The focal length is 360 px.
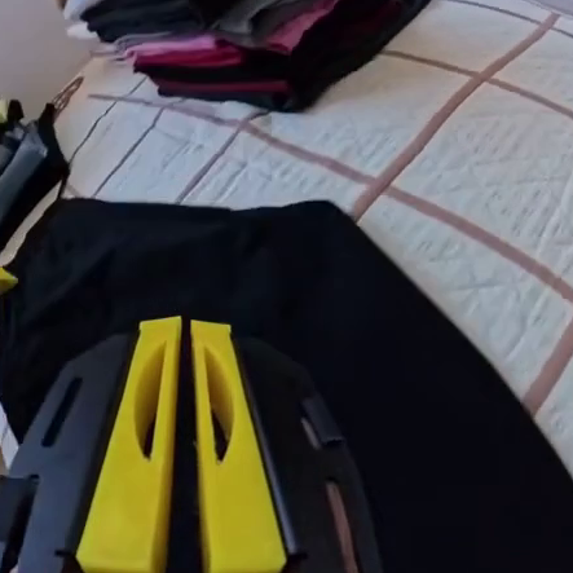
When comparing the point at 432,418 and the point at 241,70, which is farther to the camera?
the point at 241,70

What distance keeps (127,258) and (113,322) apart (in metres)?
0.076

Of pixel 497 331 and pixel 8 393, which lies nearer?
pixel 497 331

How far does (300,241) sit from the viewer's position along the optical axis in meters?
0.311

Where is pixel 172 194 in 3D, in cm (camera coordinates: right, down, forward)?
(-13.6, -11.9, 43.8)

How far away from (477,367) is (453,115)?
0.264 metres

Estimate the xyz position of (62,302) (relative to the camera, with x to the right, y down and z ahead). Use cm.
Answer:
(-26.1, 0.8, 37.4)

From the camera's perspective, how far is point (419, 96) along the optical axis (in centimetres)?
38.1

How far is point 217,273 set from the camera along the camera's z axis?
1.058ft

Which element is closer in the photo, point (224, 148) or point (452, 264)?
point (452, 264)

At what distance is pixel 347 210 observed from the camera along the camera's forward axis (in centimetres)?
33.6

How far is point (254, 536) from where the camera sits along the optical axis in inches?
2.24

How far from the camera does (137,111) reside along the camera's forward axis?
0.594 metres

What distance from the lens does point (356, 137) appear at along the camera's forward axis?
1.240 feet

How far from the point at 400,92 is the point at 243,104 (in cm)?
20.1

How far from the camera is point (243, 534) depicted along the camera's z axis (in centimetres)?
5.7

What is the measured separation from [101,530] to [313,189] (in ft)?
1.138

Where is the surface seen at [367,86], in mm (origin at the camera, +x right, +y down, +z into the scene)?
(107, -241, 416)

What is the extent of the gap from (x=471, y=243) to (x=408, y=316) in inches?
3.44

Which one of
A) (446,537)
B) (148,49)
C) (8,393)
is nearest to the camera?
(446,537)

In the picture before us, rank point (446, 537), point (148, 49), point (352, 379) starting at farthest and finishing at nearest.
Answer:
1. point (148, 49)
2. point (352, 379)
3. point (446, 537)

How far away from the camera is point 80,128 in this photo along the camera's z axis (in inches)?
26.65

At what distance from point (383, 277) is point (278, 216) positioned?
11.1cm
